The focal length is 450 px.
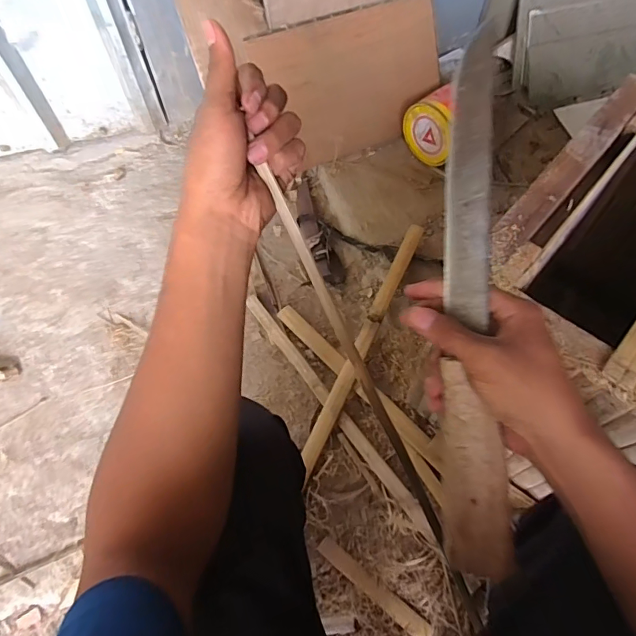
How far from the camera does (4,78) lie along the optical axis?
1.04 metres

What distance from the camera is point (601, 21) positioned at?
3.765 feet

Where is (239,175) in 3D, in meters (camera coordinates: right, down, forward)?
(-0.052, -0.097, 0.311)

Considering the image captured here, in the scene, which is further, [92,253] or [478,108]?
[92,253]

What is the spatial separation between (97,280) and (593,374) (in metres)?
0.98

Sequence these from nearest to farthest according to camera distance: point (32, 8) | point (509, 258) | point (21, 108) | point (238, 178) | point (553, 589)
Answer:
point (238, 178) → point (553, 589) → point (509, 258) → point (32, 8) → point (21, 108)

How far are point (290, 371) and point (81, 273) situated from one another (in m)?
0.54

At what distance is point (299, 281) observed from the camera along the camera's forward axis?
3.330 feet

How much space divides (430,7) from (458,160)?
3.178 ft

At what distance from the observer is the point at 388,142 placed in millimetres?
1137

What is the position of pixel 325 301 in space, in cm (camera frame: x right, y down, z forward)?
(0.8, -1.4, 37.2)

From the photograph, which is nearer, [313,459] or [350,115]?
[313,459]

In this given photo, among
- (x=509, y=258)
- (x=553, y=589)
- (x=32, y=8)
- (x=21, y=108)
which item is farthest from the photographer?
(x=21, y=108)

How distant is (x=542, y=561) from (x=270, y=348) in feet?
2.15

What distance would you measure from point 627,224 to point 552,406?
635mm

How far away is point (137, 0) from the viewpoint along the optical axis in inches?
38.83

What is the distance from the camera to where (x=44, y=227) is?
112.1 cm

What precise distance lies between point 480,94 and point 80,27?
1.06 m

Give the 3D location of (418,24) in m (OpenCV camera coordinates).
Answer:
(0.243, -0.699, 1.069)

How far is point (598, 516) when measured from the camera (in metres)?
0.28

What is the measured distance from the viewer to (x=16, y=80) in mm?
1049

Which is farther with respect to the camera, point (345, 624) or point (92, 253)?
point (92, 253)

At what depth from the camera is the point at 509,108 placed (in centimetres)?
125.3
